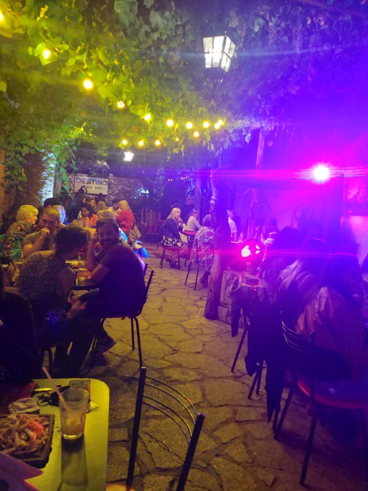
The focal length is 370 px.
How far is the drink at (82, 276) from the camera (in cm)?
306.8
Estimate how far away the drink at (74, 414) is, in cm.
108.9
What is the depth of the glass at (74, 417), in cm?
108.9
